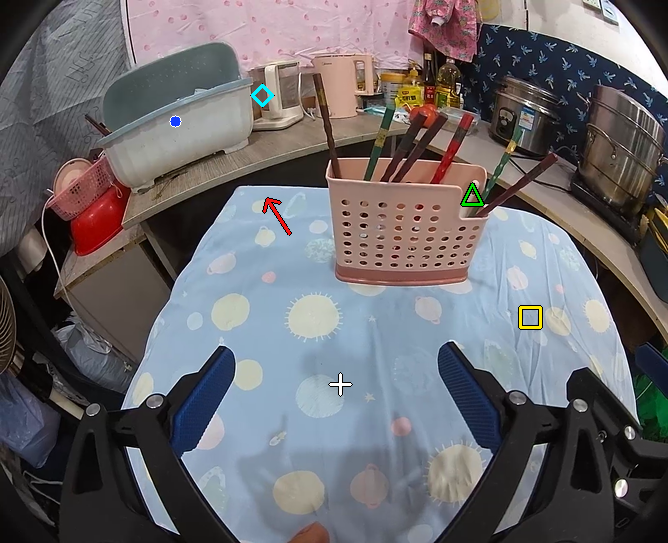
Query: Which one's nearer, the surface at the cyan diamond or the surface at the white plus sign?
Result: The surface at the white plus sign
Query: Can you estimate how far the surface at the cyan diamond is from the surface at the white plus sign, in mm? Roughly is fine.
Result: About 808 millimeters
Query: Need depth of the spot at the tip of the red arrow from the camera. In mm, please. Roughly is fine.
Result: About 466 millimeters
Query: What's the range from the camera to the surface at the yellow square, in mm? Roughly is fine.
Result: About 266 millimeters
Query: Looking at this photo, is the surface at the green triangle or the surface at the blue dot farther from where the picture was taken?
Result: The surface at the blue dot
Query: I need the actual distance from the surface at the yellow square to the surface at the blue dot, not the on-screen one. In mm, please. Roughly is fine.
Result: About 739 millimeters
